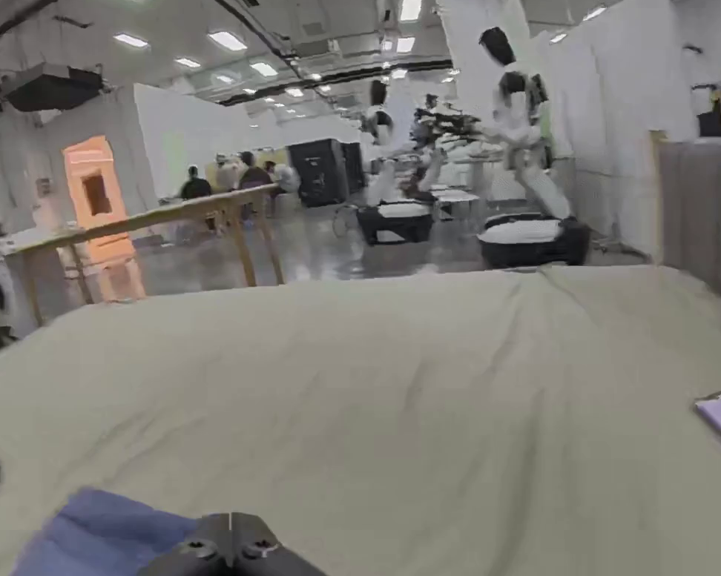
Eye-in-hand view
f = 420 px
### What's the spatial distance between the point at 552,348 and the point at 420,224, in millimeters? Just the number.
3348

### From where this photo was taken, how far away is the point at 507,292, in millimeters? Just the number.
978

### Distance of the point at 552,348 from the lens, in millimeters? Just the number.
669

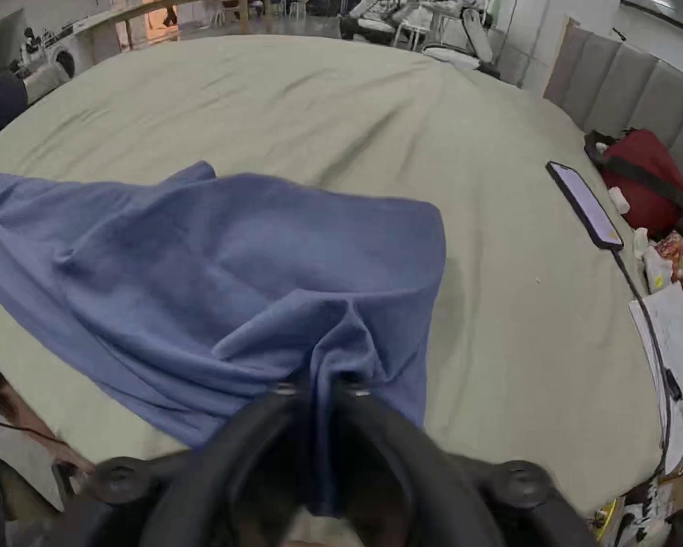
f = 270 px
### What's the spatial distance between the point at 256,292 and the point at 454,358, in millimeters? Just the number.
119

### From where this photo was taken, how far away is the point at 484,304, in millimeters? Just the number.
171

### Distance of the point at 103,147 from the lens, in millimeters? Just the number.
224

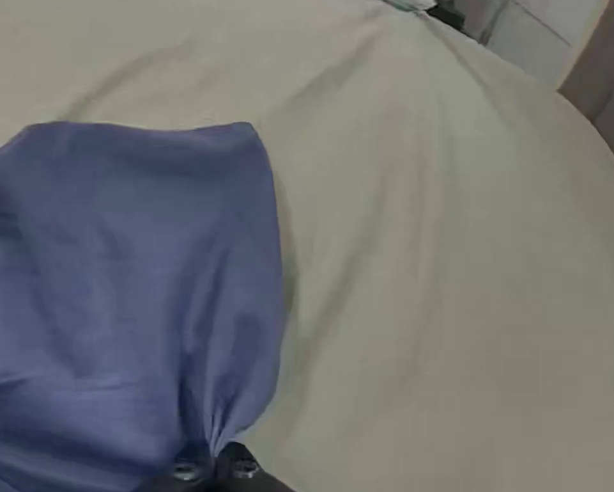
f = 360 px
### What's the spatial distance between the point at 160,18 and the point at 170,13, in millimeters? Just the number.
18

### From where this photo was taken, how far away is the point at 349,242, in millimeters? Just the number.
168

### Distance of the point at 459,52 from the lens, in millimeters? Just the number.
511

